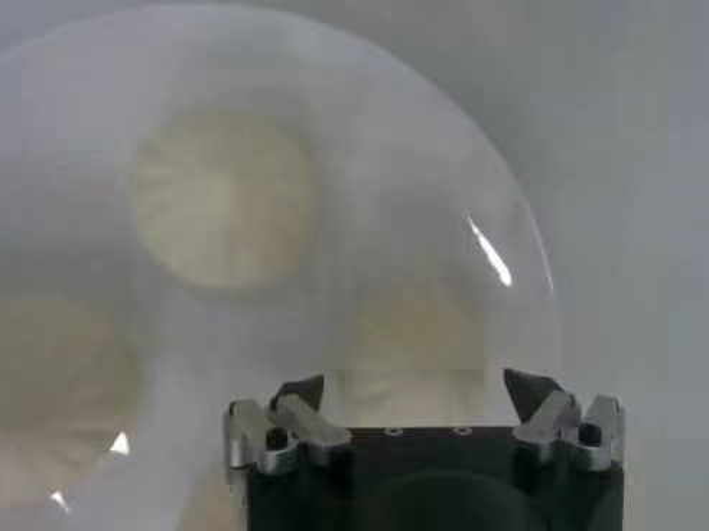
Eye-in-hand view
If I'm looking through this camera, how far away is the spot at column 451, row 134, in inches? Leave out the unit.
9
If I'm looking through this camera, how far away is the spot at column 214, row 72, in inches? Leave out the unit.
8
If I'm looking through this camera, how far away is the spot at column 218, row 397, in inches? Leave out the unit.
9
If I'm looking through this camera, how far away is the spot at column 305, row 362, in inches? Leave out the unit.
9
